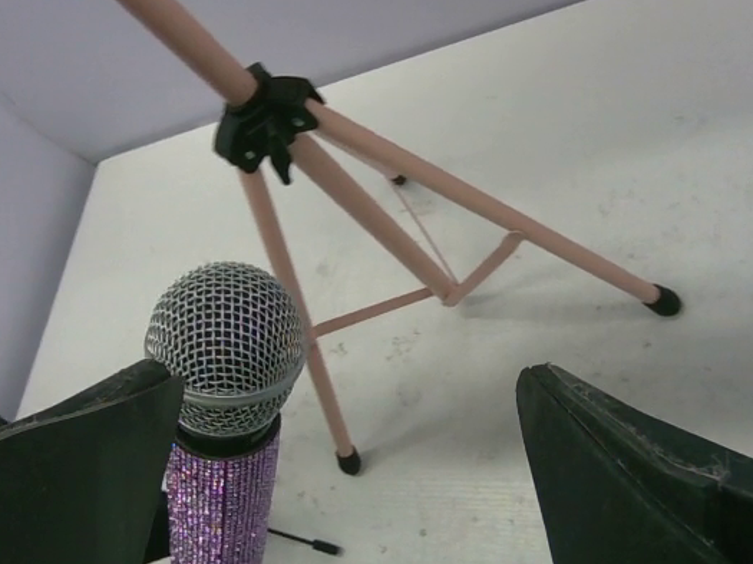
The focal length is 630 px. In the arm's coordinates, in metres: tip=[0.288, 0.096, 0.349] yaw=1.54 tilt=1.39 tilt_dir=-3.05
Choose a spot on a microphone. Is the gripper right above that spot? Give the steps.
Microphone: at (225, 330)
Spot straight below the gripper: (626, 526)
Gap right in the image: about -0.041 m
Gap up in the image: about 0.020 m
Image right, in the arm's axes = (cos(yaw), sin(yaw)) = (cos(1.54), sin(1.54)) = (0.031, 1.000)
Image up, in the arm's axes = (-sin(yaw), cos(yaw)) = (-1.000, 0.031)
Move = gap right * image right + gap up * image up = -0.041 * (0.031, 1.000) + 0.020 * (-1.000, 0.031) = (-0.021, -0.040) m
Goal = tip + move = (0.288, 0.096) + (-0.021, -0.040) = (0.267, 0.056) m
Distance to move = sqrt((-0.021)^2 + (-0.040)^2) = 0.045 m
Lined up (within 0.02 m)? 0.045 >= 0.02, so no
